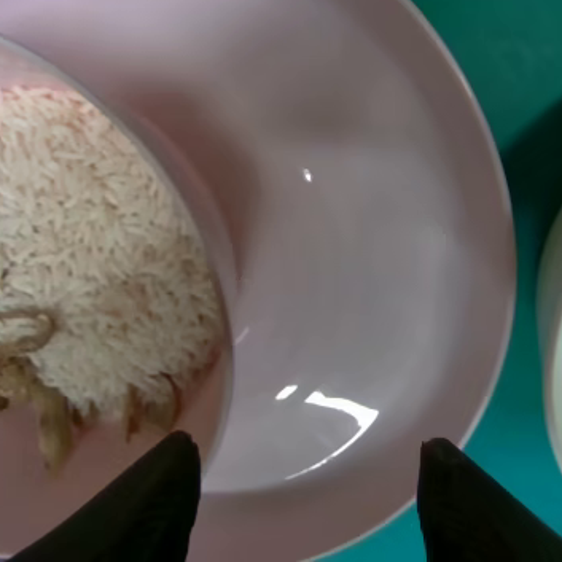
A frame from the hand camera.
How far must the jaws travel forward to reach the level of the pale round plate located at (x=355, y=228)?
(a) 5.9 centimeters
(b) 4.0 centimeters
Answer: (a) 5.9 centimeters
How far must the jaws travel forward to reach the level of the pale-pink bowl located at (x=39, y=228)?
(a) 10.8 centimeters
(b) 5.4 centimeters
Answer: (b) 5.4 centimeters
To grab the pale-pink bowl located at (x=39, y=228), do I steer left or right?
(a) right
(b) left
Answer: (b) left
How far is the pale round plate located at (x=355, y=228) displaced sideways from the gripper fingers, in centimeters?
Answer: Right: 1.3 centimeters.
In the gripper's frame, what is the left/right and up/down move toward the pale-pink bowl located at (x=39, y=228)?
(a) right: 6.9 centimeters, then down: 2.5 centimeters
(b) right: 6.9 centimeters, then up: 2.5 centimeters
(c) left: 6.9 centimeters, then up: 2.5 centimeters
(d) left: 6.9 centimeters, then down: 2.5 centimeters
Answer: (c) left: 6.9 centimeters, then up: 2.5 centimeters
